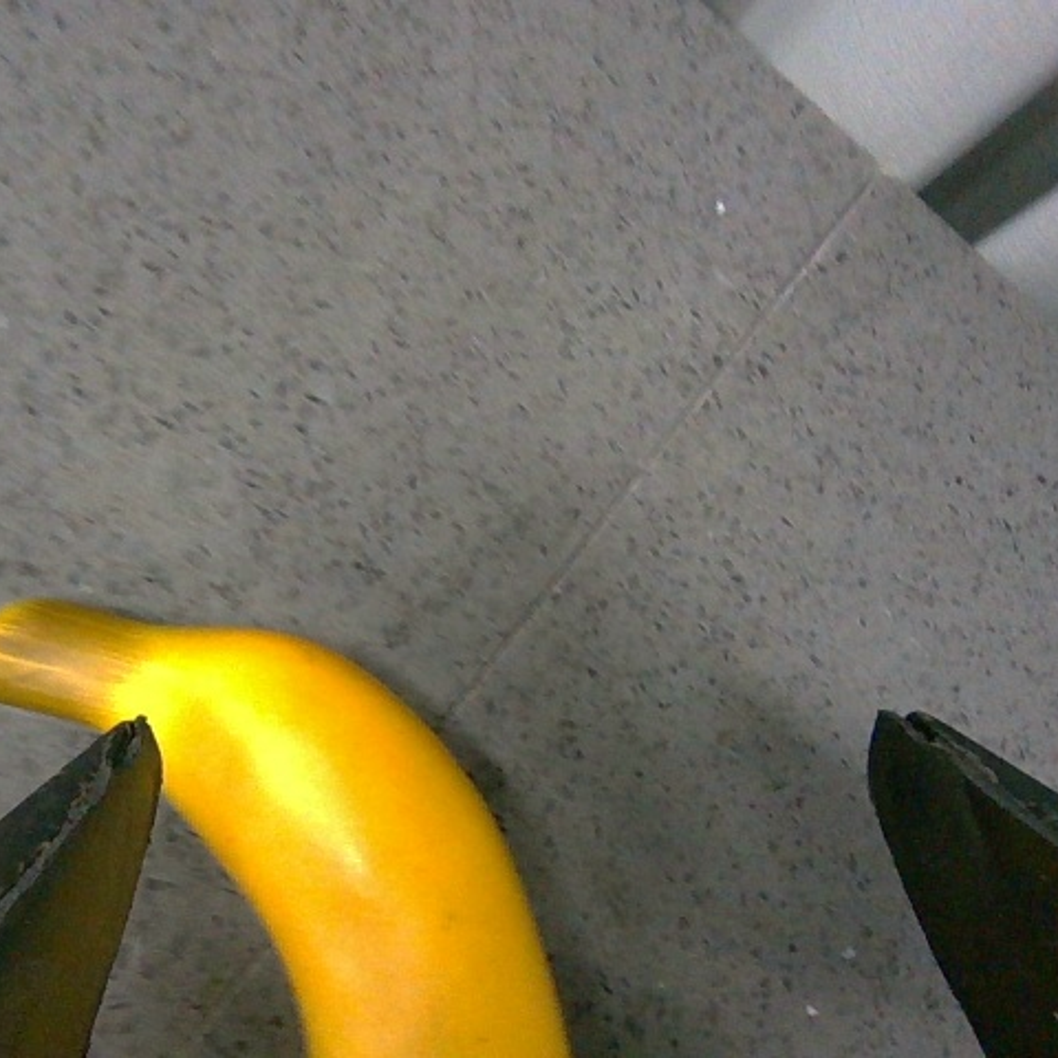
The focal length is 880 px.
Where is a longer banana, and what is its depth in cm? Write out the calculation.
Pixel: (333, 805)
Edges: (232, 876), (410, 712)
Apparent size = √((410 − 232)² + (876 − 712)²) = 242 px
True size ≈ 3.4 cm
Distance = focal length × true size ÷ apparent size = 880 × 3.4 ÷ 242 = 12.4 cm
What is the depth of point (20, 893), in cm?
7.1
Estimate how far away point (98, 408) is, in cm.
16.3
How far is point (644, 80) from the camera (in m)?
0.22
